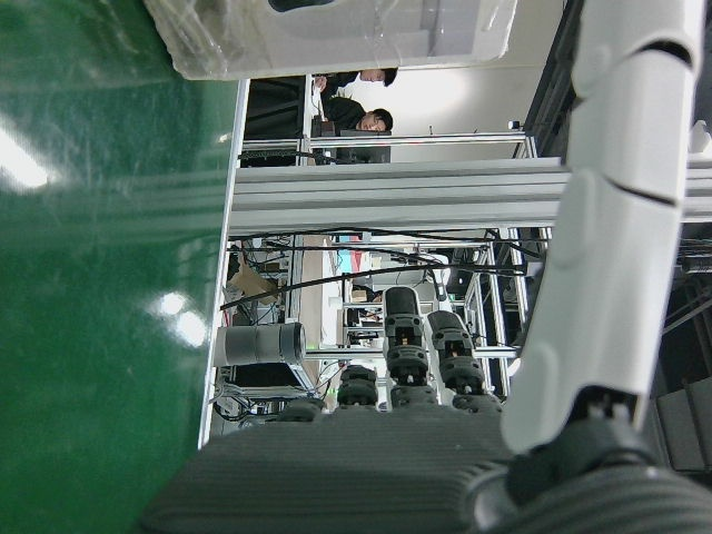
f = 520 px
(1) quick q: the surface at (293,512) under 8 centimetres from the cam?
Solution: No
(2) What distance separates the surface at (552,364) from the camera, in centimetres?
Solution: About 10.4 centimetres
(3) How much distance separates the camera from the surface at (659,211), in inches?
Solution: About 4.0 inches
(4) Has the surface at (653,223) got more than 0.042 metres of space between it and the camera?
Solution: Yes
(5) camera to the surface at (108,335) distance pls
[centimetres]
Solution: About 18.4 centimetres
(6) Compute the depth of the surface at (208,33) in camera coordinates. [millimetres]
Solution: About 242 millimetres
